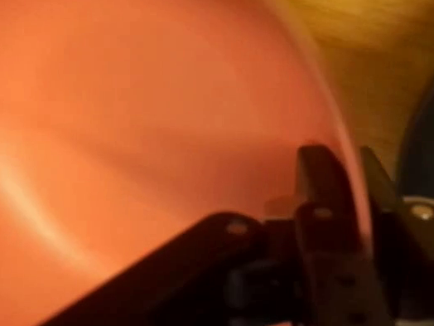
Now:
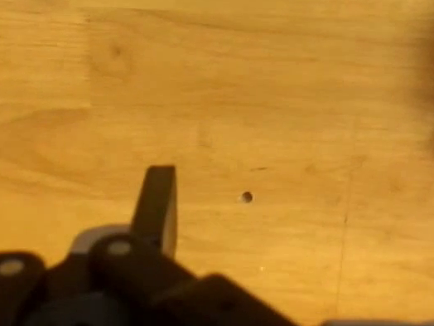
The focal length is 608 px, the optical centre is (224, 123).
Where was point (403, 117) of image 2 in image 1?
hidden
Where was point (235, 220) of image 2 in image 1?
hidden
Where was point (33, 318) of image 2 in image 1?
on the gripper
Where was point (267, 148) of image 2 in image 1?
hidden
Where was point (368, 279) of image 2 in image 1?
out of view
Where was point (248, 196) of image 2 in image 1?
hidden
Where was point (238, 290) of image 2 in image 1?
on the gripper
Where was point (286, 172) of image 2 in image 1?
hidden
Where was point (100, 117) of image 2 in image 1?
out of view
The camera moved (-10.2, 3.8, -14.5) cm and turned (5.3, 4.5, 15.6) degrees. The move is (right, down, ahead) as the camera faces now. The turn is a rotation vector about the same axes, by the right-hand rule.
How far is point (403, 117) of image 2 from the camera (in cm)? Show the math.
Same point in image 1: hidden, so can't triangulate
Depth ≈ 46.0 cm
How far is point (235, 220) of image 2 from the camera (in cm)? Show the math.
Same point in image 1: hidden, so can't triangulate
Depth ≈ 49.0 cm
